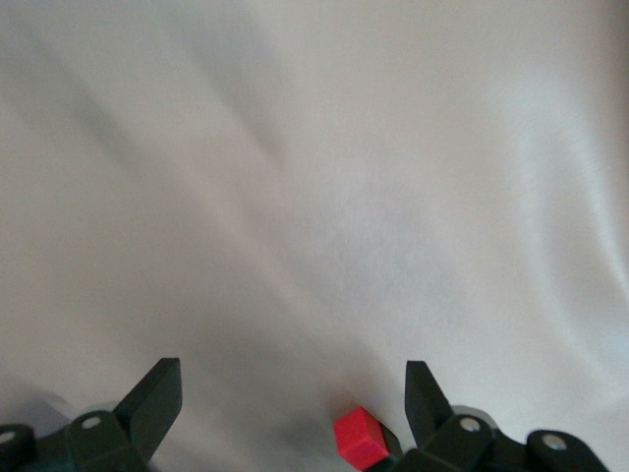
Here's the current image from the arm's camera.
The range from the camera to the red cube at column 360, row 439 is 33 cm.
